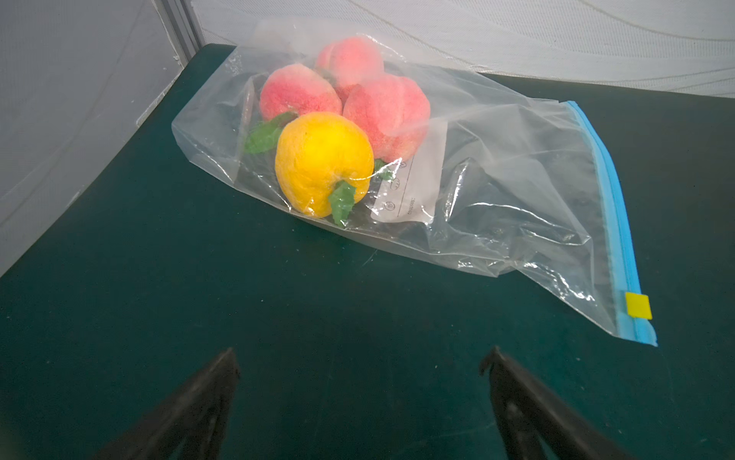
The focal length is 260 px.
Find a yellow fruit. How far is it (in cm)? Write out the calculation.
Position in the image: (322, 152)
Opposite edges: (278, 181), (368, 141)
Apparent span = √((368 − 278)² + (181 − 141)²) = 98 px
True span ≈ 7.0 cm
Distance = focal length × true span ÷ apparent span = 260 × 7.0 ÷ 98 = 18.6 cm
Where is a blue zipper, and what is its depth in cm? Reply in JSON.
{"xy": [634, 328], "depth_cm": 14.4}
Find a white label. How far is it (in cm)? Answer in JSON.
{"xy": [407, 197], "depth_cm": 21.2}
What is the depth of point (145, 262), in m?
0.182
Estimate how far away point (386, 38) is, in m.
0.353
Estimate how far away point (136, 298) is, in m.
0.167
